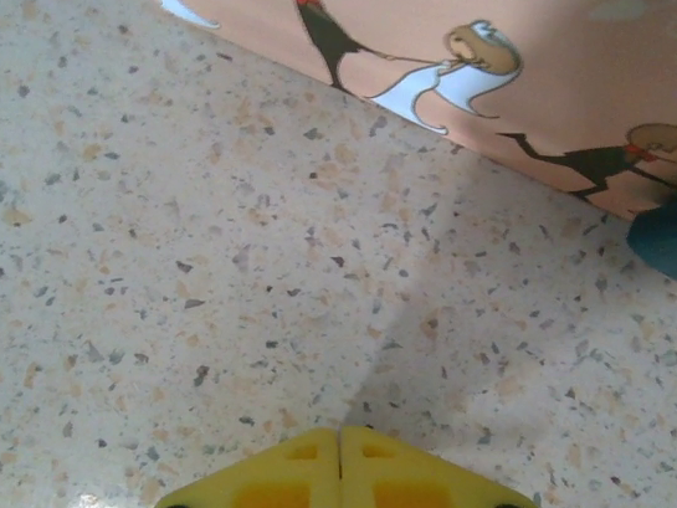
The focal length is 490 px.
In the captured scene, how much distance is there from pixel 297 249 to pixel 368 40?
0.041 meters

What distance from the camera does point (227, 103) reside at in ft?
0.330

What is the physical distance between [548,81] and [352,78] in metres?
0.038

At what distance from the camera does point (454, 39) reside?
0.069 m

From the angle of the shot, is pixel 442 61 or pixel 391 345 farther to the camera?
pixel 391 345

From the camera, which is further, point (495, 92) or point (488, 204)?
point (488, 204)

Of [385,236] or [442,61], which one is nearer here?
[442,61]

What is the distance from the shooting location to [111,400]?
0.093 m

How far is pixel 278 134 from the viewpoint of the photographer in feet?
0.331

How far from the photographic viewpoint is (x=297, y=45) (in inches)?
3.55

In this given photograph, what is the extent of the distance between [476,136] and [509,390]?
5.2 cm

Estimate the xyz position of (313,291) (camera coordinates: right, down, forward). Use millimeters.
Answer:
(-5, 8, 98)

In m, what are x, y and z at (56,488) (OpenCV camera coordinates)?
(-0.055, 0.046, 0.091)

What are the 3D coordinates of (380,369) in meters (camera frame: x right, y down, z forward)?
(0.009, 0.023, 0.098)

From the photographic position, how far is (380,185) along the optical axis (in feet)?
0.333

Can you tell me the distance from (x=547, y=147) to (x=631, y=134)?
1.6 centimetres

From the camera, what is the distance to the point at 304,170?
0.101 meters

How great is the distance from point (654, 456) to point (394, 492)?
6.7cm

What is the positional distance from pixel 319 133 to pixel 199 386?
0.057 m

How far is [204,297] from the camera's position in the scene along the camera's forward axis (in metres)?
0.097

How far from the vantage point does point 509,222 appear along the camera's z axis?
0.338 feet
